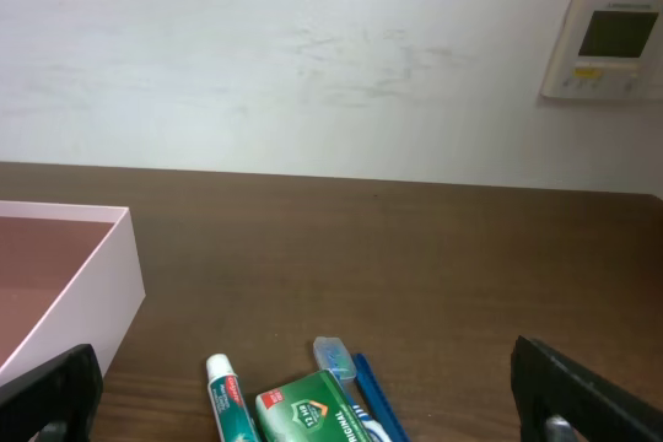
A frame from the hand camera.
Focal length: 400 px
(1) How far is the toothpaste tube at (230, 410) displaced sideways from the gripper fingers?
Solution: Looks like 0.039m to the left.
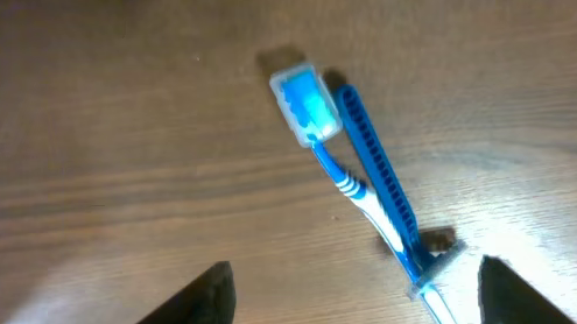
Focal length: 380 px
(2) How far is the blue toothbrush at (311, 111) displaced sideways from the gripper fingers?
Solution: Looks like 0.015m to the left.
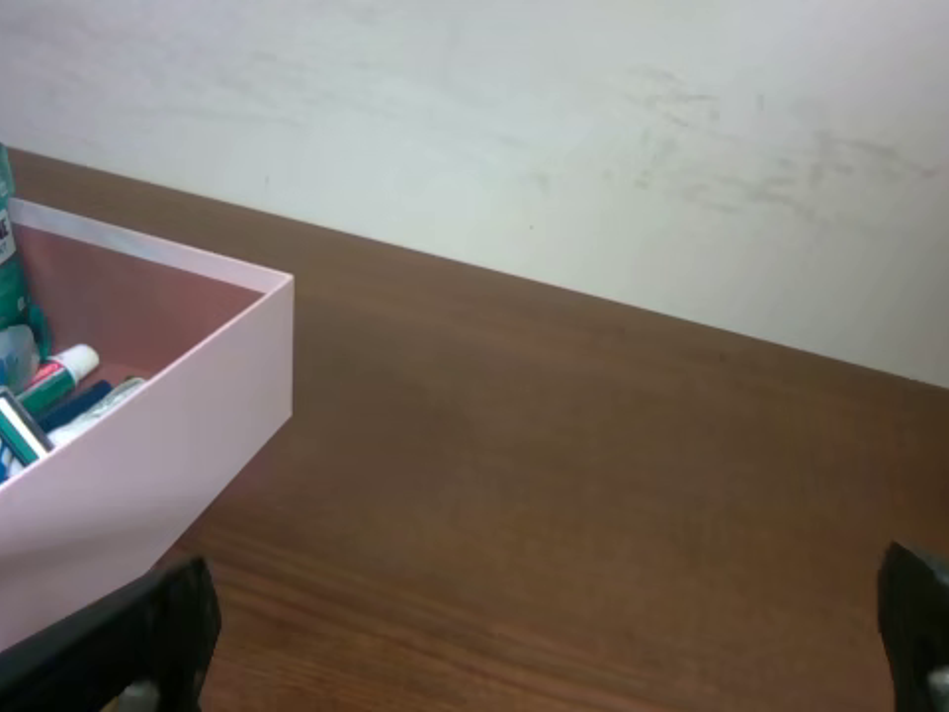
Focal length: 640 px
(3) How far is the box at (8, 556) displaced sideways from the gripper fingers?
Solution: Looks like 0.162m to the left.
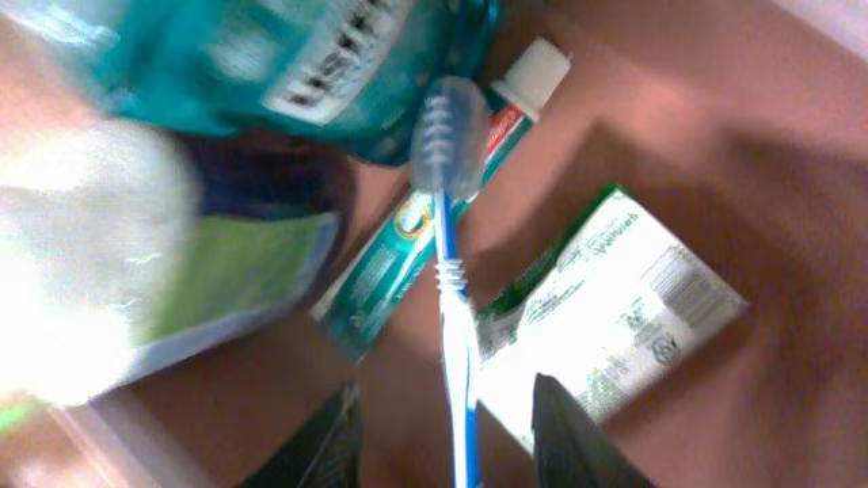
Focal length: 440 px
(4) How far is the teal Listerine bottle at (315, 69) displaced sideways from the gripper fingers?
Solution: Looks like 0.025m to the left.
